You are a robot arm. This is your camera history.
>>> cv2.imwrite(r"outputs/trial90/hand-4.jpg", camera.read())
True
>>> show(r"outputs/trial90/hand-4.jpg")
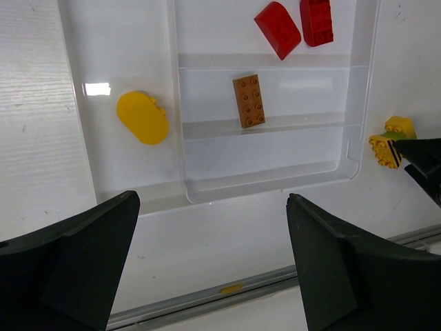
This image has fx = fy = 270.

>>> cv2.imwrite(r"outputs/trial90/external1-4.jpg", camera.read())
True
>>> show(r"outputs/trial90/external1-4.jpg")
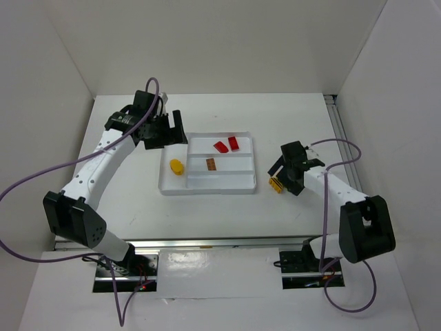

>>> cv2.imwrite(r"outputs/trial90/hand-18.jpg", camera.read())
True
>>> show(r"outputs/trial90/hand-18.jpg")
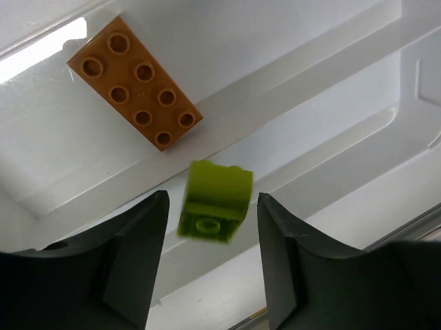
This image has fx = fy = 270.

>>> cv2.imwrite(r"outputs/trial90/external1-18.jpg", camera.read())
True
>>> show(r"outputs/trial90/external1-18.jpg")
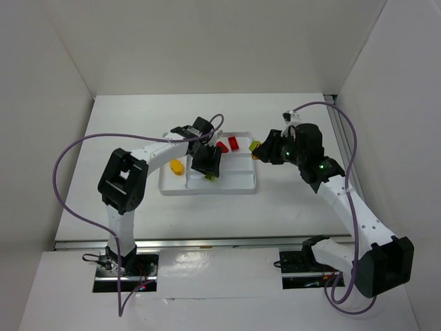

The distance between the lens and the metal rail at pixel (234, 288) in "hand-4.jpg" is 44.7 cm.
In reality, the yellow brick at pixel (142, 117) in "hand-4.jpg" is 4.1 cm wide.
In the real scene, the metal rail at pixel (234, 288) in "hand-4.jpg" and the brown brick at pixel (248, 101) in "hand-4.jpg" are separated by 30.2 cm, point to point.
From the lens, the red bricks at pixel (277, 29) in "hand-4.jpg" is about 32.6 cm away.
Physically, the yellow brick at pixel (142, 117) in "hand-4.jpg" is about 6.4 cm in length.
